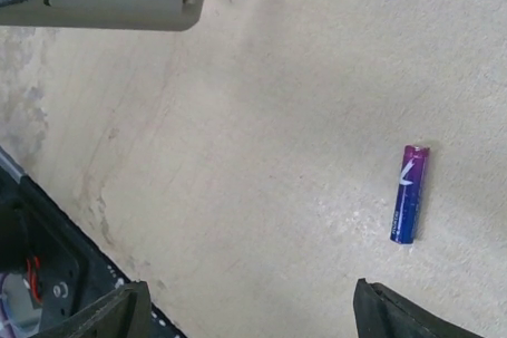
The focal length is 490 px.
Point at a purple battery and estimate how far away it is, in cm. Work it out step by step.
Position in the image: (415, 154)
Endpoints: (401, 243), (417, 147)
Size in pixels = sqrt((417 - 401)**2 + (243 - 147)**2) = 97 px
Physical size ~ 4.3 cm
Depth = focal length * physical size / size in pixels = 490 * 4.3 / 97 = 21.7 cm
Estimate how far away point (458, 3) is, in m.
0.197
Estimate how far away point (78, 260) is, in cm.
39.0
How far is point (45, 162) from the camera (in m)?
0.430
